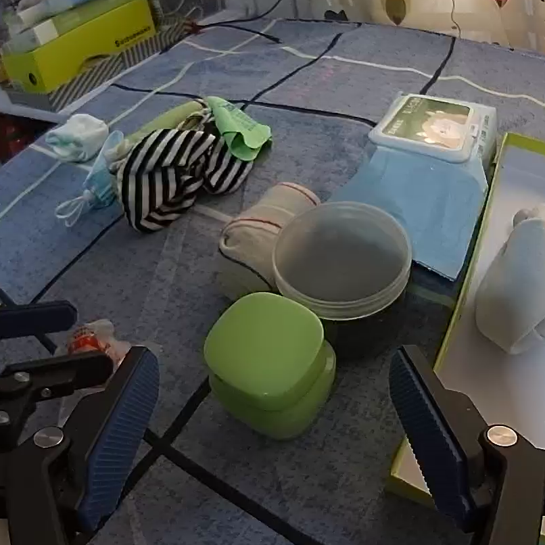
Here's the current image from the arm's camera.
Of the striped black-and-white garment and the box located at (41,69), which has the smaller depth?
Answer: the striped black-and-white garment
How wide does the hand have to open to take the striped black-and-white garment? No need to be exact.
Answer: 6 centimeters
